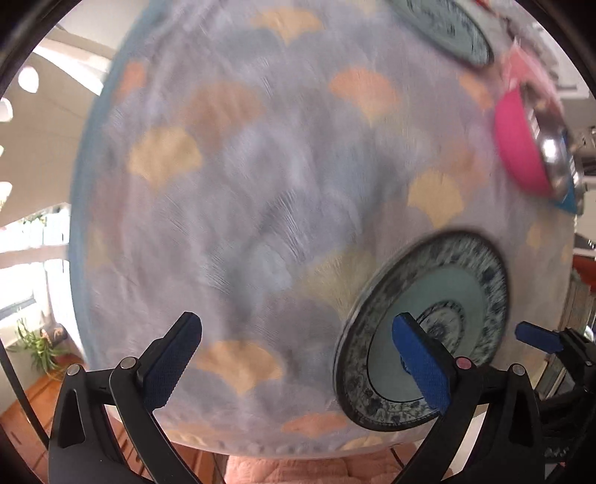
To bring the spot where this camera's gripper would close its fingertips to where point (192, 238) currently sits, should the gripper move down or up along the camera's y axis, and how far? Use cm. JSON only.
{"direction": "up", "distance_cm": 4.1}

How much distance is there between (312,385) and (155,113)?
0.837 ft

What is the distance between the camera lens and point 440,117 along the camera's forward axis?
0.152 metres

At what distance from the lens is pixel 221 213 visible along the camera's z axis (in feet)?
0.486

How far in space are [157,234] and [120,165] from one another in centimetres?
7.4

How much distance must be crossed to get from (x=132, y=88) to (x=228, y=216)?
16.8 centimetres

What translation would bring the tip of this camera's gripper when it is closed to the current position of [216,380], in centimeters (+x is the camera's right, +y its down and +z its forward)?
(-6.2, 6.9, 2.2)

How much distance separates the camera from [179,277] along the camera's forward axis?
0.493ft

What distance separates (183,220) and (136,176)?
5.9cm

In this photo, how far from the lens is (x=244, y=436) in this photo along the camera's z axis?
6.18 inches

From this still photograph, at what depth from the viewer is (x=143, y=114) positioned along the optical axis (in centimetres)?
13.9

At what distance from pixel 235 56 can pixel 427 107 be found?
168mm

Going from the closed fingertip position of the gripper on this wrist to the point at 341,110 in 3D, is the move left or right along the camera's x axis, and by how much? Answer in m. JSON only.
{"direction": "right", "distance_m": 0.034}

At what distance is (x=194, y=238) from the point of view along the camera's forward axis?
0.149m

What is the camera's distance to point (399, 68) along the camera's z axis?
14.6 cm

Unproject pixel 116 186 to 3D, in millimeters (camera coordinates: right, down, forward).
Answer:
(-146, -50, 141)

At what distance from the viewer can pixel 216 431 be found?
0.509 ft

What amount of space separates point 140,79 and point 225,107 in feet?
0.346

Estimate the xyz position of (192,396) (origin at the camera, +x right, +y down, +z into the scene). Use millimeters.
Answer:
(-88, 125, 150)

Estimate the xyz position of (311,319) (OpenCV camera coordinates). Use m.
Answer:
(0.011, 0.051, 0.158)

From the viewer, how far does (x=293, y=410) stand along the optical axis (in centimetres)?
15.8

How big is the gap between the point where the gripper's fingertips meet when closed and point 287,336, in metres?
0.041
